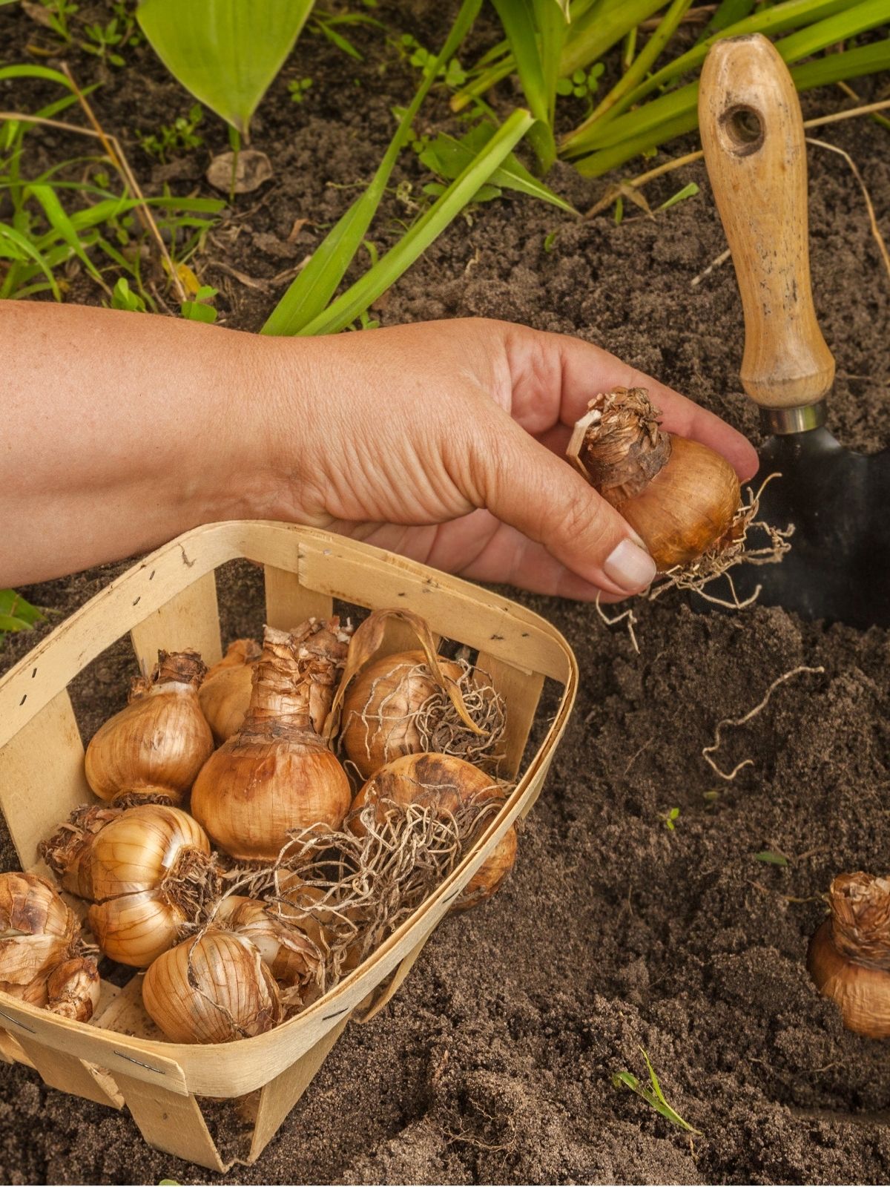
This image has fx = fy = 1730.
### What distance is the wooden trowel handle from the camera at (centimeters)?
56.9 centimeters.

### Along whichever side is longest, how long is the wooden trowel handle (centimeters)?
13.0 centimeters.

